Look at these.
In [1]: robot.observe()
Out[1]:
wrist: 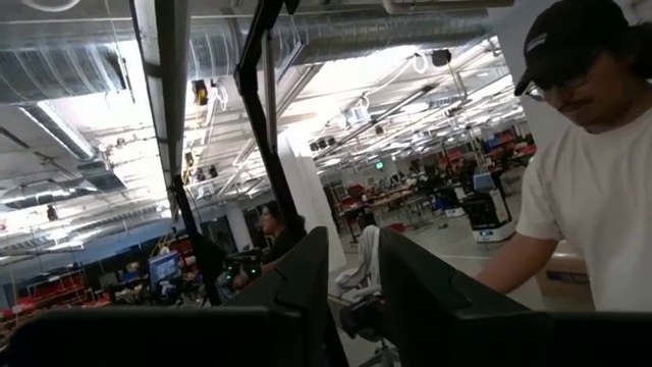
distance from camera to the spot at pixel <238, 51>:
2.48m.
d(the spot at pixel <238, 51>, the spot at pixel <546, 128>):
2.88m.
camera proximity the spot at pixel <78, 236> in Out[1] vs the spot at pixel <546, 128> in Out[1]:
The spot at pixel <546, 128> in Out[1].
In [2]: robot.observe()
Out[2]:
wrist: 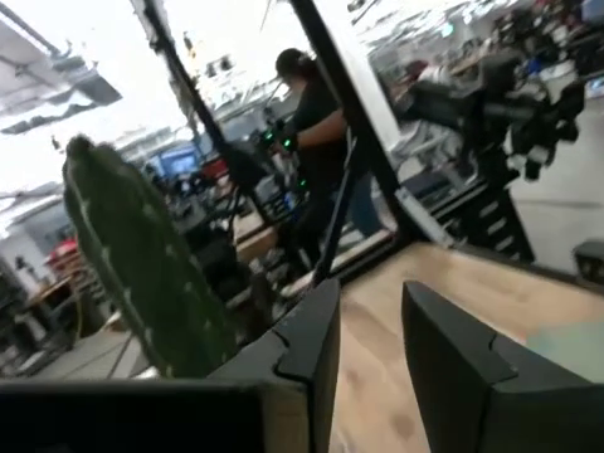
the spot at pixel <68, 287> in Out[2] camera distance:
5.71m.
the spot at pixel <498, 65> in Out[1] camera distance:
4.73m.
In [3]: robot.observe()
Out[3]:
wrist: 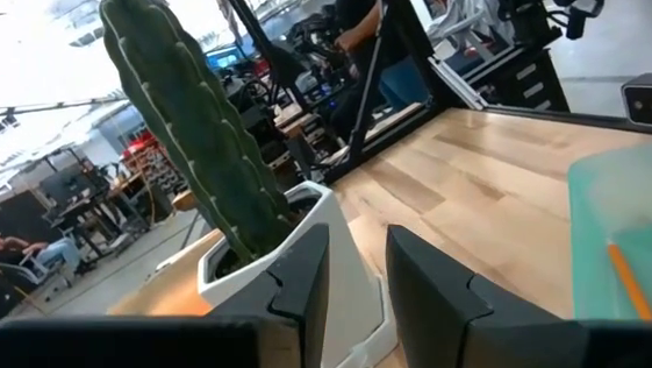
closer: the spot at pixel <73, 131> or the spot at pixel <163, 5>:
The spot at pixel <163, 5>.
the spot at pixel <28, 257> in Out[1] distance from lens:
4.58m.
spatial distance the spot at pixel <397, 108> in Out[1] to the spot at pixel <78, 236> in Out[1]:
5.22m.
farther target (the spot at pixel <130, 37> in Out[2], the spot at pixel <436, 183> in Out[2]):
The spot at pixel <130, 37> in Out[2].
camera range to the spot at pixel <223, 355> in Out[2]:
0.31m.
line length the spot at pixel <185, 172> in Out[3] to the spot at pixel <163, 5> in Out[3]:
0.13m.
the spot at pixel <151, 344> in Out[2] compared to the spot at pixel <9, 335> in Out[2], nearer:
The spot at pixel <151, 344> in Out[2].
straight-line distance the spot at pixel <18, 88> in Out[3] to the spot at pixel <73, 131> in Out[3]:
0.74m.
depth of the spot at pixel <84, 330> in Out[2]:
5.77m.
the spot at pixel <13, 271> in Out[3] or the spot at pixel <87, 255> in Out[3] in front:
The spot at pixel <13, 271> in Out[3].
